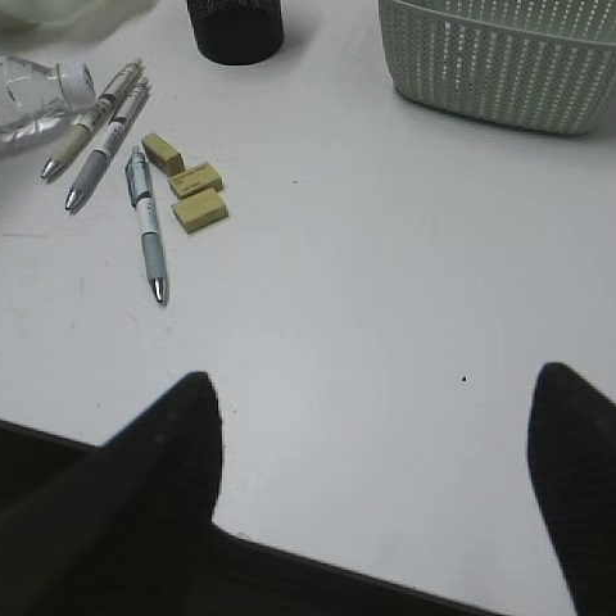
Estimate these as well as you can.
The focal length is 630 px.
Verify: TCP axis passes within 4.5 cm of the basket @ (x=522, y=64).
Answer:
no
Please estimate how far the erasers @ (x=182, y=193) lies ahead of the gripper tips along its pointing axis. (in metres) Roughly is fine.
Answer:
about 0.32 m
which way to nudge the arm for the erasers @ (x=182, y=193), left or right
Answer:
left
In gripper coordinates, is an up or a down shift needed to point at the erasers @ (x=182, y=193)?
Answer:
down
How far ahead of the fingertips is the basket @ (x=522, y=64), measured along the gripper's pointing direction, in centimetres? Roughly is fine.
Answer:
about 36 cm
